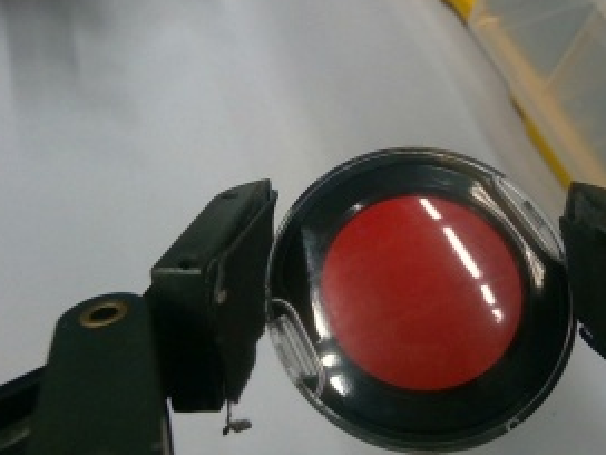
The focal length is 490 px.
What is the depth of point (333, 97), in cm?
31.4
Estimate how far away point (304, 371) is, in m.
0.078
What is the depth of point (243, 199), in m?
0.087
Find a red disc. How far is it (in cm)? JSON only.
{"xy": [419, 282], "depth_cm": 8.2}
